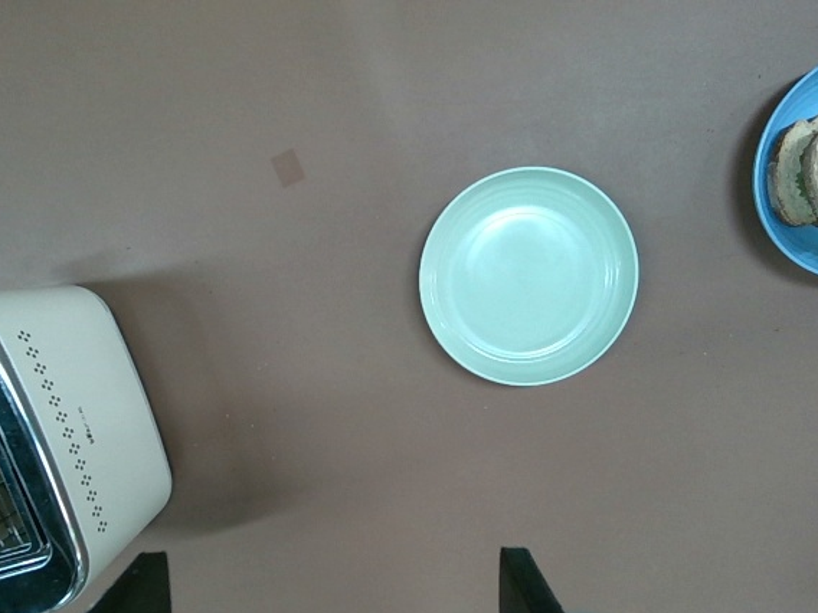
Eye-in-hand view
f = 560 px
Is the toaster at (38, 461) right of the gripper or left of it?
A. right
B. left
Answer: B. left
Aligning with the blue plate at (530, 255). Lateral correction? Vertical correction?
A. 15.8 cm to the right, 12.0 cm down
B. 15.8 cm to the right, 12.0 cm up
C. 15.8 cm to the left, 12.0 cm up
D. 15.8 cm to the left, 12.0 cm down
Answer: B. 15.8 cm to the right, 12.0 cm up
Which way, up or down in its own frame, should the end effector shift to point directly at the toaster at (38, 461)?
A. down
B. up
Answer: A. down
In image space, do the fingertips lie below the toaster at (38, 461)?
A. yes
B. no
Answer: A. yes
